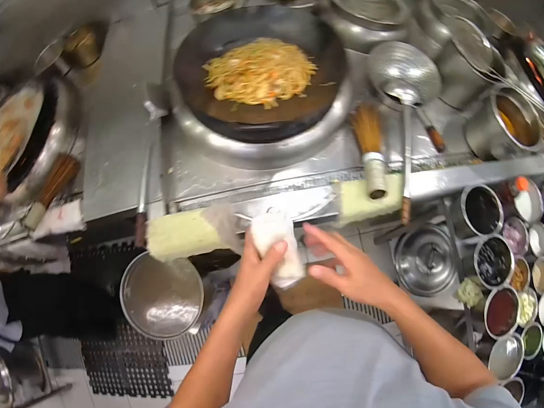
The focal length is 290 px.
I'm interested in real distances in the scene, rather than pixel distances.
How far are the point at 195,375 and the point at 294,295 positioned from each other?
1088 millimetres

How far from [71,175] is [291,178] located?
2.485 feet

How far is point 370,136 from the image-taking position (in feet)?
2.541

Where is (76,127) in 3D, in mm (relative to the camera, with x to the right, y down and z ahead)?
(-760, -306, 920)

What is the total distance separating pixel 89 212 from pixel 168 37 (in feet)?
2.280

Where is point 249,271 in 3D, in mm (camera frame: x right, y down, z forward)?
(-34, 97, 413)

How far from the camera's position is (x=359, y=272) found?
38.8 cm

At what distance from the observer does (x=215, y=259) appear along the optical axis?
1.019 meters

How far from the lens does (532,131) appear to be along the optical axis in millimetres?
664

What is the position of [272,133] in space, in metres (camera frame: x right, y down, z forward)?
(-0.001, -0.173, 0.708)

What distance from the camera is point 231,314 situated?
0.405 metres

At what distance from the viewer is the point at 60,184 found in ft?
2.619

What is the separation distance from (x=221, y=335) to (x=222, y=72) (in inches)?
25.48

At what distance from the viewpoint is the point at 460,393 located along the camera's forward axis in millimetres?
289

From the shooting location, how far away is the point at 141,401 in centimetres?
134.1

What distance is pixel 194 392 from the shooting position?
1.208 feet

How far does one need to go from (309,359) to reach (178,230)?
0.499 m

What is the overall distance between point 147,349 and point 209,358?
136.6 centimetres
